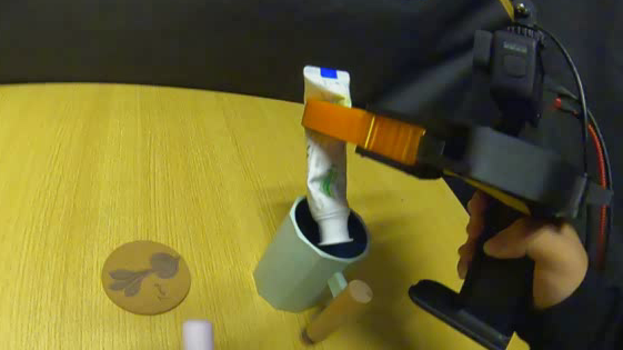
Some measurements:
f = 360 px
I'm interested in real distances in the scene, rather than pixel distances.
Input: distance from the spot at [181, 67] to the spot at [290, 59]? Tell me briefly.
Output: I get 0.218 m.
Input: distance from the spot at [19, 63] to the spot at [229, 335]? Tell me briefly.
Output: I get 0.605 m.
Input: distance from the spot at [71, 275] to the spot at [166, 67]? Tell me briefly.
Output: I get 0.501 m.
